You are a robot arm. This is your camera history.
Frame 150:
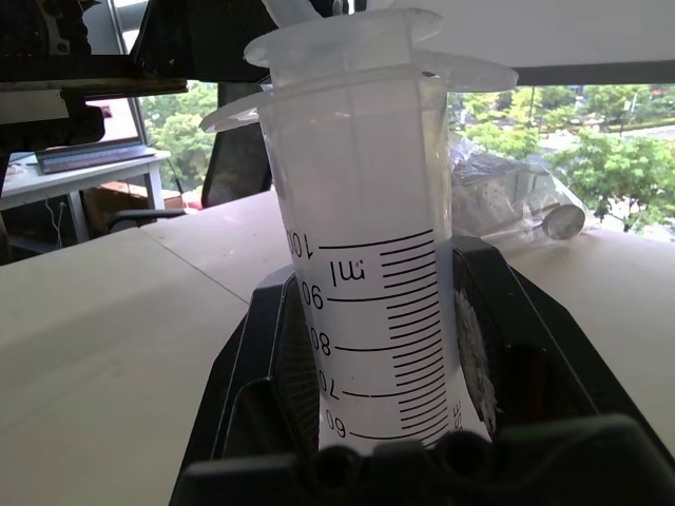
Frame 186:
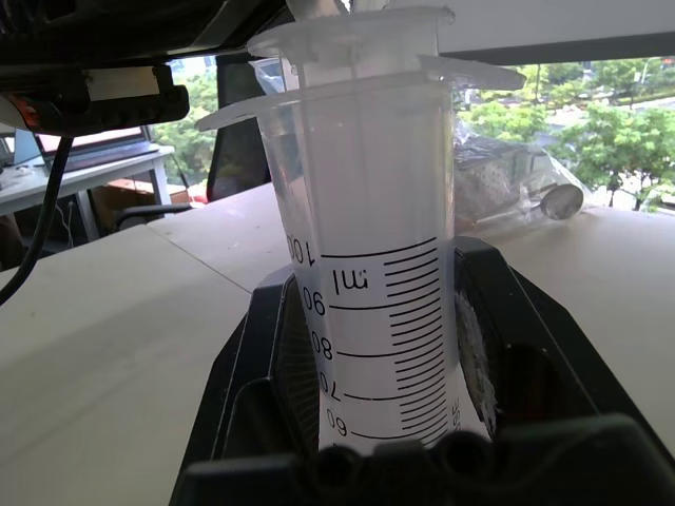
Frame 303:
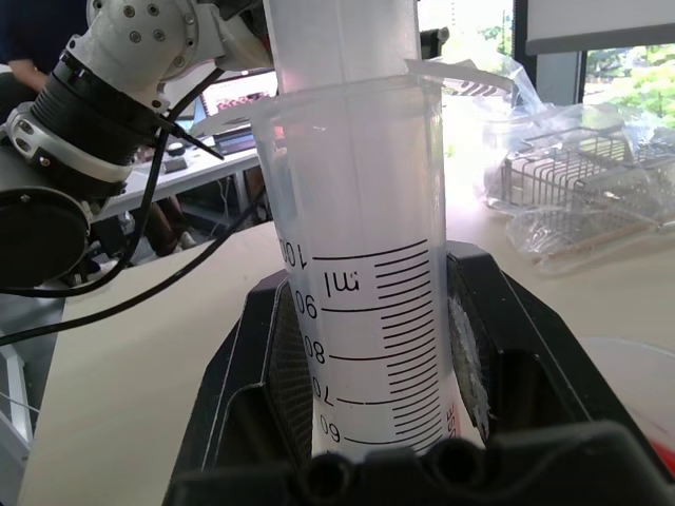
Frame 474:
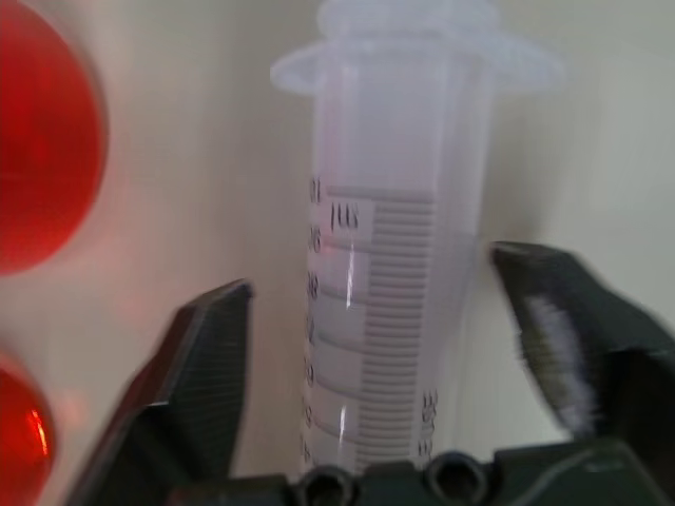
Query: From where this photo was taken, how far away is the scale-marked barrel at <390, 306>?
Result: about 8.2 cm
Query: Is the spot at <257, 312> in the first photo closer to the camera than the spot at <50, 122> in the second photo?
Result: yep
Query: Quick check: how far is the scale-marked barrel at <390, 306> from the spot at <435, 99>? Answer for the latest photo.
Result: about 4.1 cm
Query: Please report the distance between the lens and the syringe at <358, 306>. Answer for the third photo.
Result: about 7.7 cm
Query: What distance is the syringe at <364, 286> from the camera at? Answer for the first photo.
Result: about 7.8 cm
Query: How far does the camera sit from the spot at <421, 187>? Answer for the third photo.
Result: about 7.4 cm
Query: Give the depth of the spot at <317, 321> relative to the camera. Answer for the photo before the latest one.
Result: about 8.1 cm
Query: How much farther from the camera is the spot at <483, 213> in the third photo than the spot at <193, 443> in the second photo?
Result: 47.7 cm
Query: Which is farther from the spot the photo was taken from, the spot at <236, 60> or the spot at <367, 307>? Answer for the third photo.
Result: the spot at <236, 60>
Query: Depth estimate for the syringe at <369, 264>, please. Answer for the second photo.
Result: about 7.6 cm
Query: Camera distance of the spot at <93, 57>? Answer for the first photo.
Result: about 10.5 cm
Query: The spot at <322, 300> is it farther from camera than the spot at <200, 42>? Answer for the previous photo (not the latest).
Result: nope
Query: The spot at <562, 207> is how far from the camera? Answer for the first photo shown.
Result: about 42.3 cm
